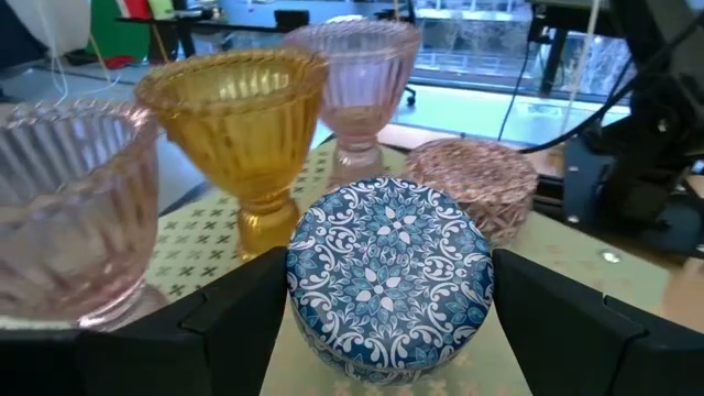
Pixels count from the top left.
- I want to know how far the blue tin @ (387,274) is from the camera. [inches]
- 3.9 in
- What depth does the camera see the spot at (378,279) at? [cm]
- 9.7 cm
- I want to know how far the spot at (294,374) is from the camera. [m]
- 0.130 m
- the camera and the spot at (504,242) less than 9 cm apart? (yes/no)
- no
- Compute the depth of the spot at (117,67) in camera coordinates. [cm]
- 396.5 cm
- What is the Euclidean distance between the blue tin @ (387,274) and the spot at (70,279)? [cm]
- 8.8 cm
